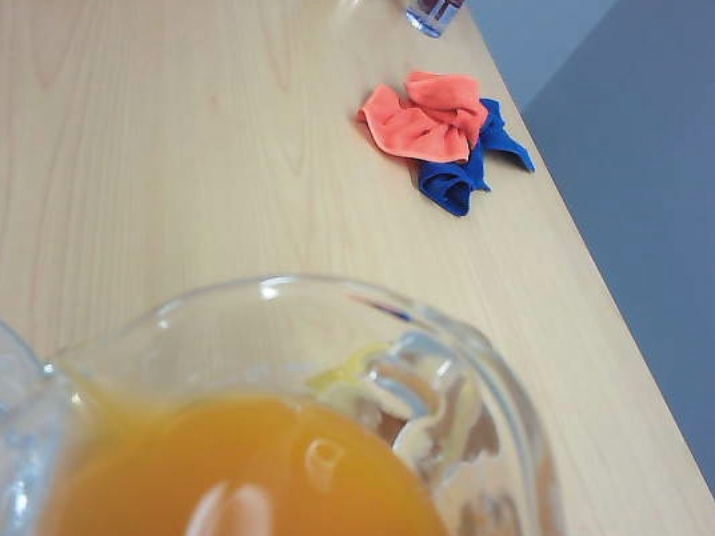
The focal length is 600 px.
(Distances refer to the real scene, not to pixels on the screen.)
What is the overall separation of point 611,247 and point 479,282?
5.679 ft

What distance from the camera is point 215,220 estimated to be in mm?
452

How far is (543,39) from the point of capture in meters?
2.394

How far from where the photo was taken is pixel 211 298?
0.405 meters

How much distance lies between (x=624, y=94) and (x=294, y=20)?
1845 millimetres

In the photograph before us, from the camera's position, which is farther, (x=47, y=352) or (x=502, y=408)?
(x=502, y=408)

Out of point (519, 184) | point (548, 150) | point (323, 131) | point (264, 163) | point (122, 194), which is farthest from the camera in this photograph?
point (548, 150)

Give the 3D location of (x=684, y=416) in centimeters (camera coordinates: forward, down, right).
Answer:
(175.9, 43.7, 96.2)

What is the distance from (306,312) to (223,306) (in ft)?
0.202

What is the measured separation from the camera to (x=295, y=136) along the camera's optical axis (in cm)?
56.9

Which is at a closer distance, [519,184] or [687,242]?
[519,184]

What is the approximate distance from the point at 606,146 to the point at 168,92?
2037mm

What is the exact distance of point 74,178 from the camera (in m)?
0.413

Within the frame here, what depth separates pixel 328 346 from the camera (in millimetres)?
424

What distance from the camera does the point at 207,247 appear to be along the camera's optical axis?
0.433m

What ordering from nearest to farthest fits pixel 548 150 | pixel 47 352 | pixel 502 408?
pixel 47 352 → pixel 502 408 → pixel 548 150

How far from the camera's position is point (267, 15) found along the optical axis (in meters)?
0.681

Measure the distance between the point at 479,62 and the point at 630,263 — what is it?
53.52 inches

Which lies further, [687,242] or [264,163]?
[687,242]

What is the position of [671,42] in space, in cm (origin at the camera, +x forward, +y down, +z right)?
(203.2, -75.5, 105.0)

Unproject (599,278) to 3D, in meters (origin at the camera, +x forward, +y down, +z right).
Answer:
(0.698, 0.012, 0.281)

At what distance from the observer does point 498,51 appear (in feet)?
7.878

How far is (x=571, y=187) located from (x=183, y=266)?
7.190 ft
